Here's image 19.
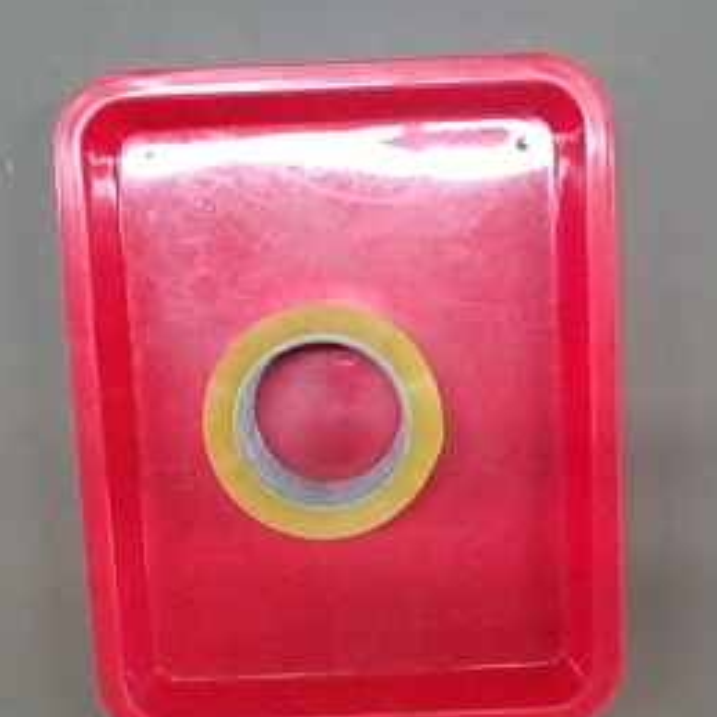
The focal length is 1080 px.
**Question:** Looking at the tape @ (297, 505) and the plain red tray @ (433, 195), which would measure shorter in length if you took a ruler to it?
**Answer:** The tape

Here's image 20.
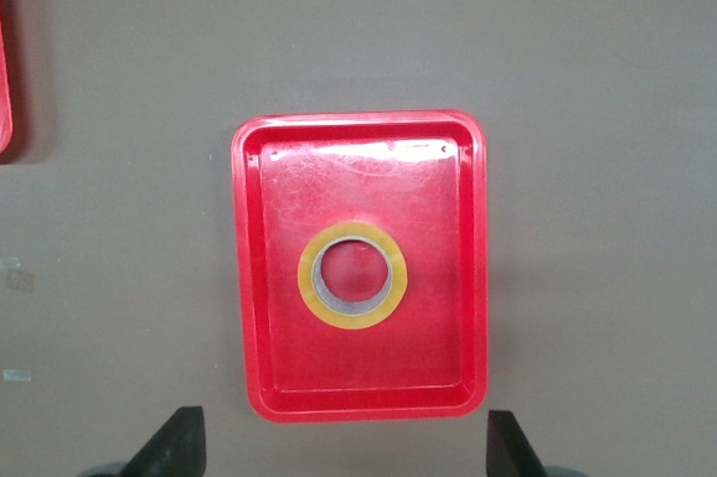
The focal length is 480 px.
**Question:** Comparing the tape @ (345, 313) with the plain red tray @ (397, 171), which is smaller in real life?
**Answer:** The tape

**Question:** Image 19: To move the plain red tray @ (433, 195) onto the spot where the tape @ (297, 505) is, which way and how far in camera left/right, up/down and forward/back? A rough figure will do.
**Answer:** Left by 6 centimetres / down by 15 centimetres / back by 3 centimetres

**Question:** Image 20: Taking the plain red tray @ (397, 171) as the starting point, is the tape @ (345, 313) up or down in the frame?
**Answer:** Down

